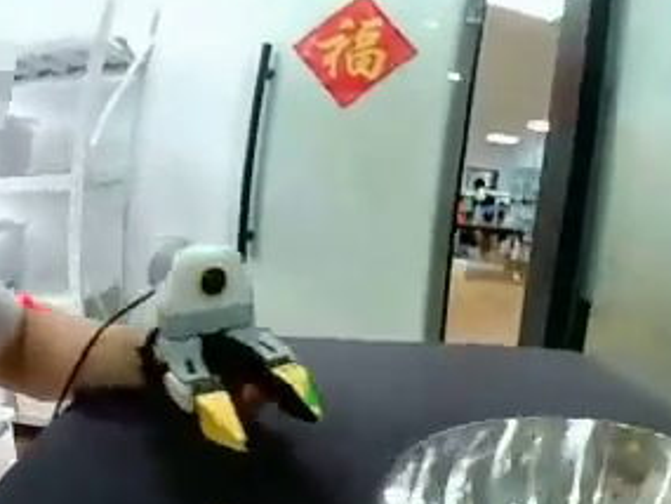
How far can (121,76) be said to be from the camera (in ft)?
6.135

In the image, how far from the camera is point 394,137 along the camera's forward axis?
1783mm

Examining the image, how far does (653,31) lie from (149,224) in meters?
1.851

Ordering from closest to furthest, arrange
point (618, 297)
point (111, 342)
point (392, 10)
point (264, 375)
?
point (264, 375), point (111, 342), point (618, 297), point (392, 10)

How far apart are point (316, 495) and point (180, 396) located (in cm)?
12.2

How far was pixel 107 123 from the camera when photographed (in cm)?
185.1

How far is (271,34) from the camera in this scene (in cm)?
182.3

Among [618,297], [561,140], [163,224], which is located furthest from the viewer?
[163,224]

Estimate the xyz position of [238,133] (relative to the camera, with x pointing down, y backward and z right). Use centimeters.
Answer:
(-45.5, -187.2, -38.9)

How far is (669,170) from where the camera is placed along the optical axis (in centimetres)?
57.2

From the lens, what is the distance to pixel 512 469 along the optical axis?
235 millimetres

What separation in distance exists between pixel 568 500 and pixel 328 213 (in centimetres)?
165.0

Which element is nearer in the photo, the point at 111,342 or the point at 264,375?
the point at 264,375

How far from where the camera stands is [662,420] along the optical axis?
18.01 inches

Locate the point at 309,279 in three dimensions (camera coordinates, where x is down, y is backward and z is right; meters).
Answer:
(0.099, -1.871, -0.098)

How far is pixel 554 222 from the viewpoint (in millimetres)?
820

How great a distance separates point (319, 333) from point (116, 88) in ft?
4.318

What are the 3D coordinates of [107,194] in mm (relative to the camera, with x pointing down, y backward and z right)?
(-257, -1898, -958)

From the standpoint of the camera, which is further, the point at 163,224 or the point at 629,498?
the point at 163,224

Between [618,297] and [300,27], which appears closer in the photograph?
[618,297]

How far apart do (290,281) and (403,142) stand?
65.6 cm

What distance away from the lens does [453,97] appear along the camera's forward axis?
1742 mm

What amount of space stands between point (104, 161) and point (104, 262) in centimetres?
39.9
